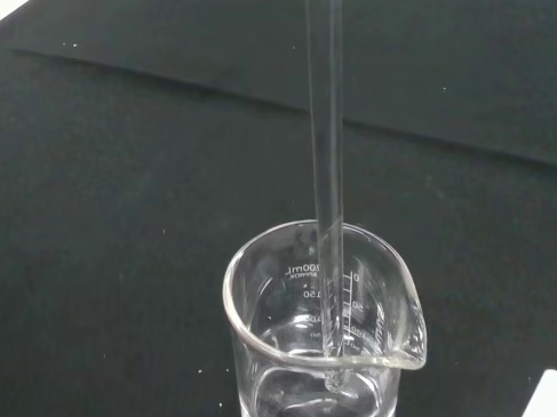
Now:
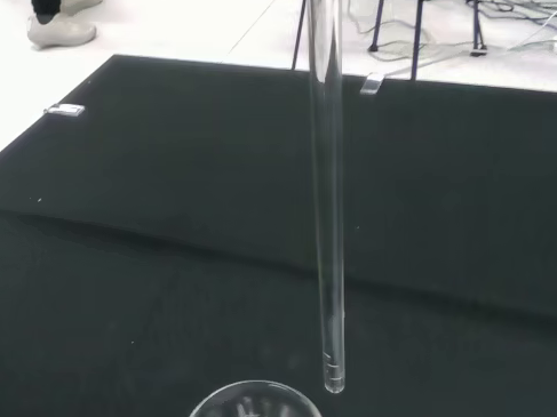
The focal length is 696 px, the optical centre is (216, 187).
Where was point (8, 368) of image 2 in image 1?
[28, 213]
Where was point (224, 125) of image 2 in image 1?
out of view
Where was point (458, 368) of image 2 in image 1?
out of view
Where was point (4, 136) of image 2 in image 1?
hidden
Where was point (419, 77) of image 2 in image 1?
out of view
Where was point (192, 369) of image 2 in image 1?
[237, 228]
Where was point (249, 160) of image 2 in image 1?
[316, 14]
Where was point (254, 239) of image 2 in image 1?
[317, 96]
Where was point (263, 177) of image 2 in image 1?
[331, 32]
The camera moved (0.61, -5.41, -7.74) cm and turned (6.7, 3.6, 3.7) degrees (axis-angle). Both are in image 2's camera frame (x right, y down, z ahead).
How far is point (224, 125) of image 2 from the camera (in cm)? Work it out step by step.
Match in image 1: out of view, so can't triangulate
Depth ≈ 75.3 cm
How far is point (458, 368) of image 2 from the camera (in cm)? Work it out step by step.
Match in image 1: out of view, so can't triangulate
Depth ≈ 46.8 cm
